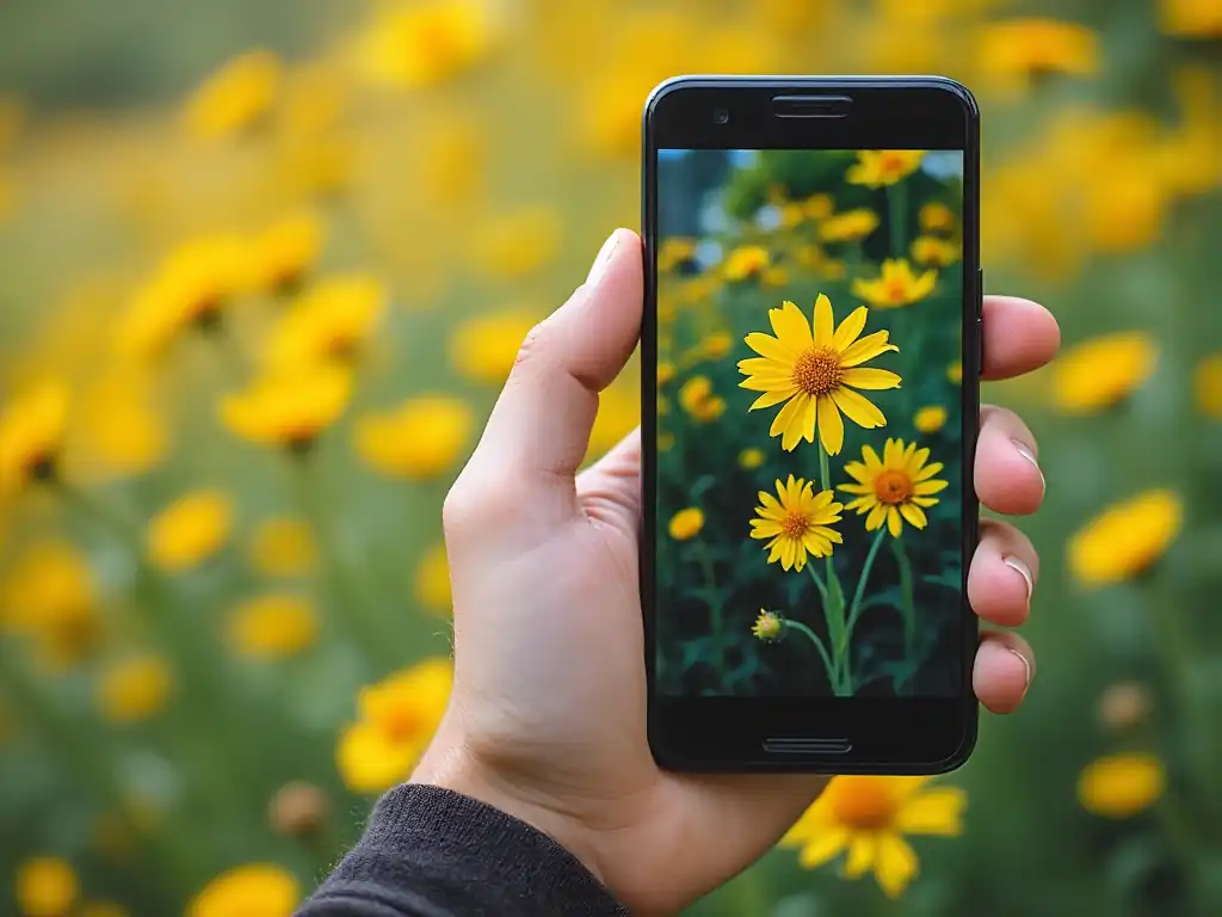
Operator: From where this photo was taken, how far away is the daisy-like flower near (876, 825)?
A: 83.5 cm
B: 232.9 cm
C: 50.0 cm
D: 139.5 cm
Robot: C
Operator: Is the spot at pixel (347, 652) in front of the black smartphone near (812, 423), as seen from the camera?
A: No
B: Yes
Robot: A
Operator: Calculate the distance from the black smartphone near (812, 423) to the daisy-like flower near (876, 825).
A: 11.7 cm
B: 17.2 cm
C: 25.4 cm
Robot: A
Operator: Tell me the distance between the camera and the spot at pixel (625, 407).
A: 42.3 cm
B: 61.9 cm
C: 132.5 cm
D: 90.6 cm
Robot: B
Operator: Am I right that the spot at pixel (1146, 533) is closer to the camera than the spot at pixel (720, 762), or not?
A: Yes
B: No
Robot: B
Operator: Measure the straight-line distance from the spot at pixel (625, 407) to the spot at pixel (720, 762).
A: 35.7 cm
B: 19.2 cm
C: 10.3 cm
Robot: B
